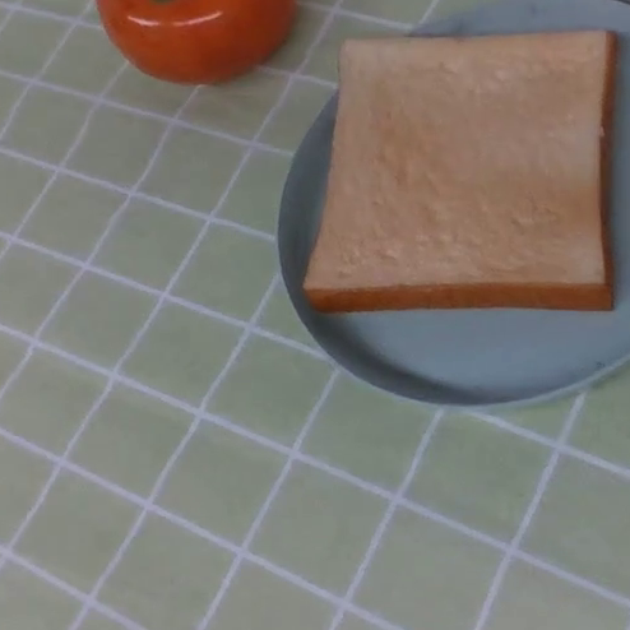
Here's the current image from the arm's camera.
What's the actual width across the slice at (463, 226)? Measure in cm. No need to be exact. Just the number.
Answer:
11
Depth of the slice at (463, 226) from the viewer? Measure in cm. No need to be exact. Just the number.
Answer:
44
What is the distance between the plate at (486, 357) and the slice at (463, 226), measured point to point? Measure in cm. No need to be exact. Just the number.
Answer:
5
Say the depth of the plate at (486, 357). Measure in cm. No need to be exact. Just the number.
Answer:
44
